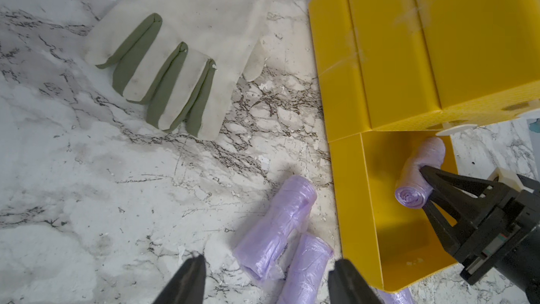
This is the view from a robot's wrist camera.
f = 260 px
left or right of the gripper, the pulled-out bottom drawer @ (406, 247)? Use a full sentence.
To bring the tool in line with the pulled-out bottom drawer @ (406, 247), nudge it right.
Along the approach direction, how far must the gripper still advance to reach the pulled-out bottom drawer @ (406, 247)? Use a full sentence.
To be level with the pulled-out bottom drawer @ (406, 247), the gripper must still advance 18.7 centimetres.
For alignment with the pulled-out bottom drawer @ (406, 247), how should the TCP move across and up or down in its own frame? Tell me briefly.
It's 20.1 centimetres right and 22.1 centimetres down.
